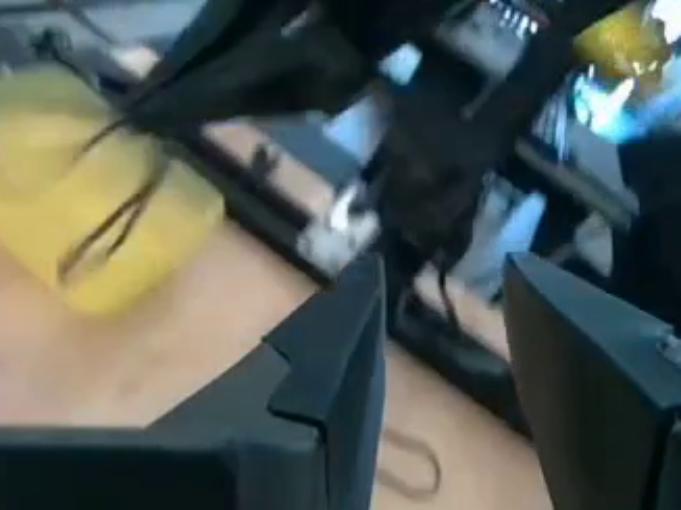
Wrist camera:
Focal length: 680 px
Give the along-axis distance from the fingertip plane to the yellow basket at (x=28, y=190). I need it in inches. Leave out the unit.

12.1

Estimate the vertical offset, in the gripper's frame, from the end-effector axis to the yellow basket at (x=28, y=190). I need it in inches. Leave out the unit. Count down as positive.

4.0

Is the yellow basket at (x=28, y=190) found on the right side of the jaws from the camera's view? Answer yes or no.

No.

